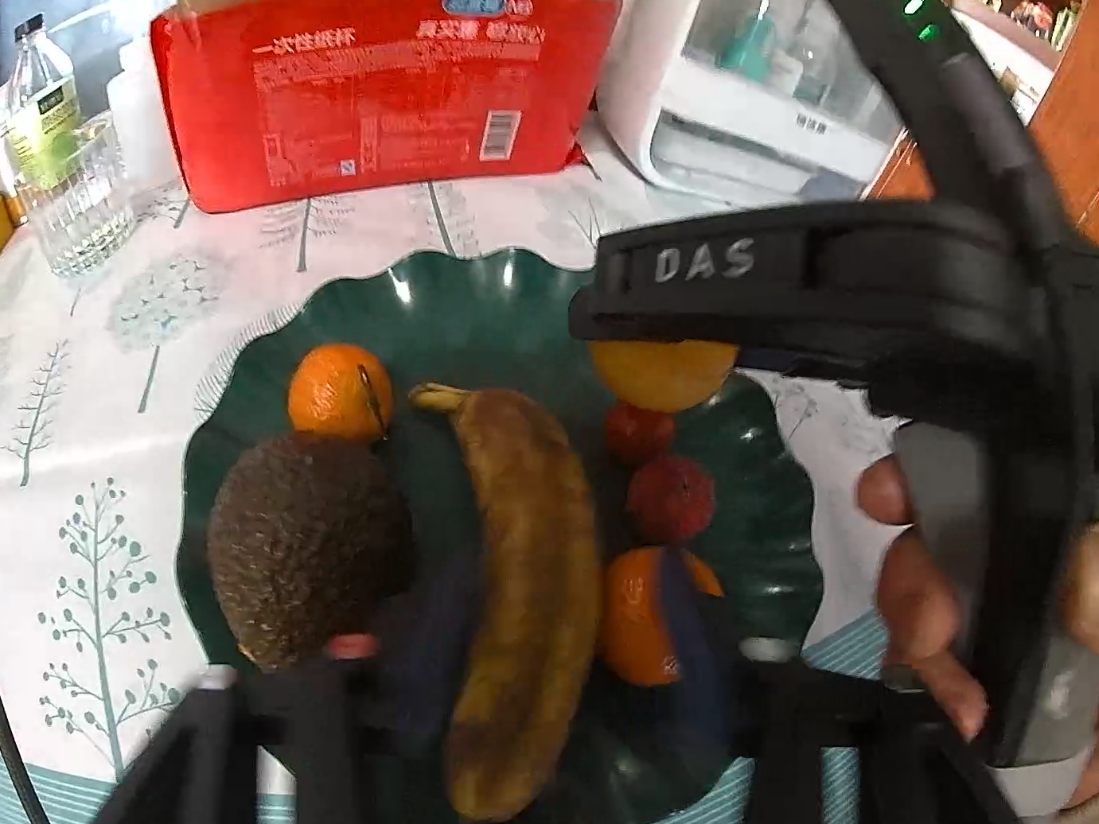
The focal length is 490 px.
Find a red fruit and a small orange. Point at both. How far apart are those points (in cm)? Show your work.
Red fruit: pixel (672, 490), depth ≈ 16.9 cm
Small orange: pixel (341, 386), depth ≈ 15.1 cm
Offset in the image plane ≈ 11.8 cm
Depth offset = 16.9 - 15.1 = 1.8 cm
Total distance = √(offset in the image plane² + depth offset²) = √(11.8² + 1.8²) = 11.9 cm
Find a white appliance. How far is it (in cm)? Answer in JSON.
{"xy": [787, 124], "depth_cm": 28.0}
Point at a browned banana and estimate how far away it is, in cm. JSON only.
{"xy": [531, 655], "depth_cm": 11.8}
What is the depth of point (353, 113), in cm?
22.4
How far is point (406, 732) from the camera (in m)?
0.06
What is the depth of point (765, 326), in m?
0.07
